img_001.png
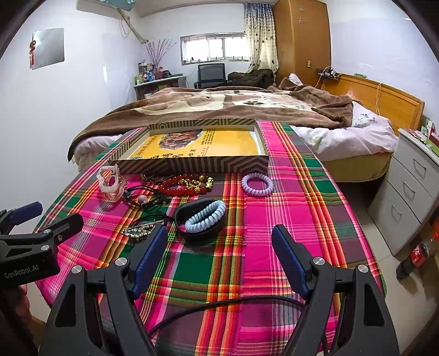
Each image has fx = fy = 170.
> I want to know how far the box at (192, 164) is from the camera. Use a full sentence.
The box at (192, 164) is at a depth of 29.0 centimetres.
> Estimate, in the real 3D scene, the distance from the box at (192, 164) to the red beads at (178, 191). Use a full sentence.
The distance of the box at (192, 164) from the red beads at (178, 191) is about 5.7 centimetres.
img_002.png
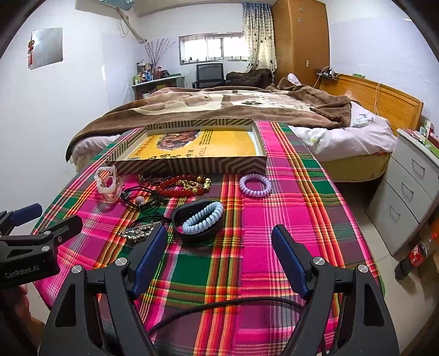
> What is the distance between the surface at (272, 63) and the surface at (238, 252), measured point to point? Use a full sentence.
The distance of the surface at (272, 63) from the surface at (238, 252) is about 282.4 centimetres.
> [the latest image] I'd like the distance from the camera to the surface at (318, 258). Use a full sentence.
The camera sees the surface at (318, 258) at a depth of 7.0 centimetres.
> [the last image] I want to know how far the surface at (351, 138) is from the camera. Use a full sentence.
The depth of the surface at (351, 138) is 59.2 centimetres.
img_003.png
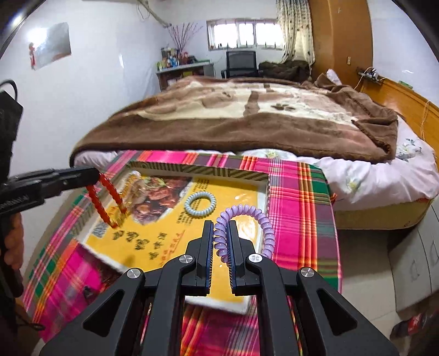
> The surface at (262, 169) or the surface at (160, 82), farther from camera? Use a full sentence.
Looking at the surface at (262, 169) and the surface at (160, 82), the one further back is the surface at (160, 82).
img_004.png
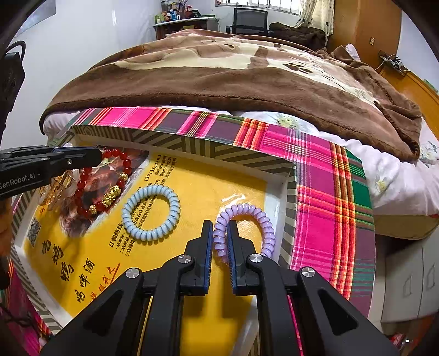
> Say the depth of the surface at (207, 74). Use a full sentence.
The distance between the lens and the surface at (207, 74) is 42.6 centimetres.
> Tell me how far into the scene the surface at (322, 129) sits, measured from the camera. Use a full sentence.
The distance between the lens and the surface at (322, 129) is 31.1 centimetres.
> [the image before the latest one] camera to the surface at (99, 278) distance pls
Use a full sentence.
The distance between the camera and the surface at (99, 278) comes out to 19.2 centimetres.
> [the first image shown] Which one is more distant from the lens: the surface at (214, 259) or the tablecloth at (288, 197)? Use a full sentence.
In terms of distance to the camera, between the surface at (214, 259) and the tablecloth at (288, 197) the larger belongs to the tablecloth at (288, 197).
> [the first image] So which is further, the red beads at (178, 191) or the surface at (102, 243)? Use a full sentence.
Comparing how far the red beads at (178, 191) and the surface at (102, 243) are from the camera, the farther is the red beads at (178, 191).
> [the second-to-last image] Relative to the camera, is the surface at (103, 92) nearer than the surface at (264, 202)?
No.
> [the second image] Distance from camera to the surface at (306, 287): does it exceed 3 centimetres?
Yes.
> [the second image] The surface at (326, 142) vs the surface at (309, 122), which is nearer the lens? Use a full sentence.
Of the surface at (326, 142) and the surface at (309, 122), the lower depth value goes to the surface at (326, 142).
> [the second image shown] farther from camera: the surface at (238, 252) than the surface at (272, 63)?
No.
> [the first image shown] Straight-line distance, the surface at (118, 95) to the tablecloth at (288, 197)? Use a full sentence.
The estimated distance from the tablecloth at (288, 197) to the surface at (118, 95) is 235.2 centimetres.
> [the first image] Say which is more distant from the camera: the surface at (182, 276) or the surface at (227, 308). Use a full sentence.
Between the surface at (182, 276) and the surface at (227, 308), the more distant from the lens is the surface at (182, 276).
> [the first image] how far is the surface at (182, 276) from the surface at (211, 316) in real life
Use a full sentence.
Taking depth into account, the surface at (211, 316) and the surface at (182, 276) are 5.2 centimetres apart.
